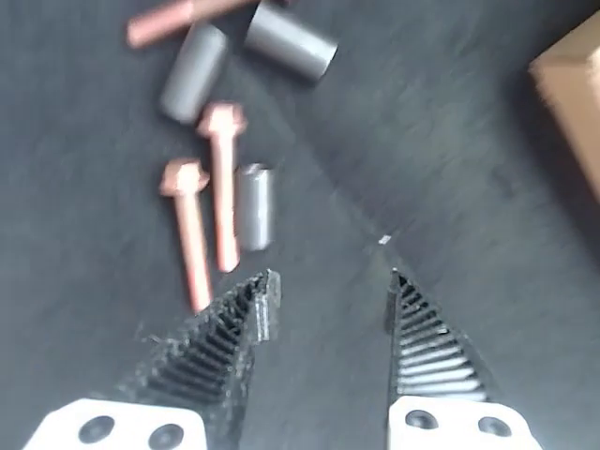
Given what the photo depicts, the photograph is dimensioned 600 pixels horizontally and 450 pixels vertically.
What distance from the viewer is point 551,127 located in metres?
0.205

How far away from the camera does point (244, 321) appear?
111 mm

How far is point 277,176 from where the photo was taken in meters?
0.207

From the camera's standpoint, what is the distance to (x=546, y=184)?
0.697 ft

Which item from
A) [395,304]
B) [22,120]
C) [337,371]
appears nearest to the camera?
[395,304]

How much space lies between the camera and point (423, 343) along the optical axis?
102 mm

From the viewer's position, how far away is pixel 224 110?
18.6cm

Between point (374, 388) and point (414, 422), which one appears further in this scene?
point (374, 388)

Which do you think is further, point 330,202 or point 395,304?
point 330,202

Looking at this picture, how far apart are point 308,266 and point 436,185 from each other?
0.250 ft

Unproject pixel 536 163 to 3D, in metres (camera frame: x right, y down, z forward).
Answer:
(0.118, -0.027, 0.210)

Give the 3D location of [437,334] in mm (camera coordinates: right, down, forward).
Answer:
(34, 28, 104)

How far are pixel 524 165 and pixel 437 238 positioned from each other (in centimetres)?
5.4

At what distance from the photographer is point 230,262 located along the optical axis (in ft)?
0.718

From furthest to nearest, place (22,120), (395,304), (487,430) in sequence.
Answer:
(22,120) → (395,304) → (487,430)

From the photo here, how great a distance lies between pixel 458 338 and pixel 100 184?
0.567 feet

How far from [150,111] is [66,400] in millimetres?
172

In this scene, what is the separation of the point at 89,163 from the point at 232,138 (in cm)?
7.0

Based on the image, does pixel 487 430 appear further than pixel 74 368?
No

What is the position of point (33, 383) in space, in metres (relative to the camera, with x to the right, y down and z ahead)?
(-0.147, 0.092, 0.238)

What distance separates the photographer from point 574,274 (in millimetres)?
227

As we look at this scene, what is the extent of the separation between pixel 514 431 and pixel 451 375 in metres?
0.018

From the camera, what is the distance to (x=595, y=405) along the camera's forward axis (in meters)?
0.253
